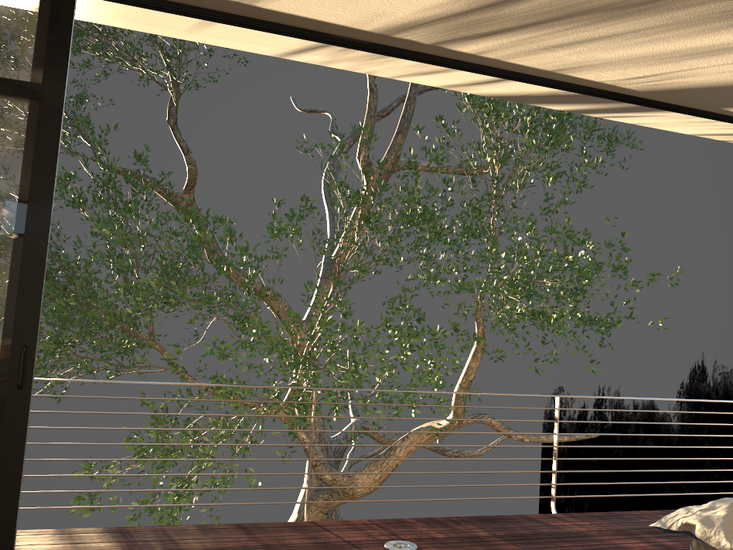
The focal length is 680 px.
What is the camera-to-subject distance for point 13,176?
2833 mm

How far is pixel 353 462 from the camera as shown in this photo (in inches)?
658

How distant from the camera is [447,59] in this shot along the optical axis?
3310mm

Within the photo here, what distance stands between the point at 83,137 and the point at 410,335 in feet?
23.3

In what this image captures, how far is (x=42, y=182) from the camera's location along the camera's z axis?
285 centimetres

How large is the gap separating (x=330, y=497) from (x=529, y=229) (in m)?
6.45

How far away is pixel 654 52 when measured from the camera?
108 inches

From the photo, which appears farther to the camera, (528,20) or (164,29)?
(164,29)

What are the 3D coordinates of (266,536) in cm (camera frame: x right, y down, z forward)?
(-53, 139, 372)

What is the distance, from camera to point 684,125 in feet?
13.9

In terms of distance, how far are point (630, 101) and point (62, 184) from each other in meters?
7.15

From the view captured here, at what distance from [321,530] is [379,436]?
987 cm

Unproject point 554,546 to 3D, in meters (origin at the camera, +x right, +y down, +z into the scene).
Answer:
(1.04, 1.50, 3.73)

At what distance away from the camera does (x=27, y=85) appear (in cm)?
286

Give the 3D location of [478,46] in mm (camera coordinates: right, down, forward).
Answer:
(505, -1029, 3039)

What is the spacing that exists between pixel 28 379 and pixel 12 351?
4.9 inches

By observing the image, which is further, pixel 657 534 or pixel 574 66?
pixel 657 534

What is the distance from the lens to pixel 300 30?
3137 mm

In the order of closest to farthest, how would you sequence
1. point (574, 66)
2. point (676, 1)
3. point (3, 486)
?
point (676, 1) < point (3, 486) < point (574, 66)

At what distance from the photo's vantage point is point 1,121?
283 centimetres

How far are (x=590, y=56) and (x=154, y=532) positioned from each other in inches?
127

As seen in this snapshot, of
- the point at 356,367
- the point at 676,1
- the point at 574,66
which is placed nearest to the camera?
the point at 676,1
